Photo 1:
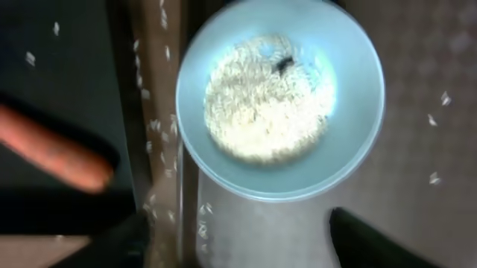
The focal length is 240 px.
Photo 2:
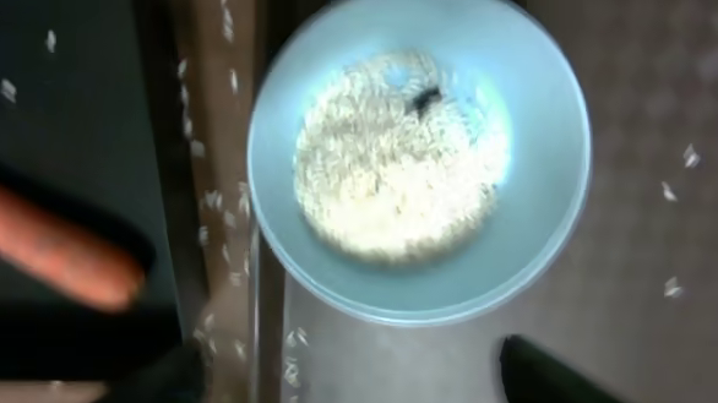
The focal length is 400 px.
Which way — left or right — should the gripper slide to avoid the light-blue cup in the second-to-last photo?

left

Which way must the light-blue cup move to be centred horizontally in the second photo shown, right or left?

left

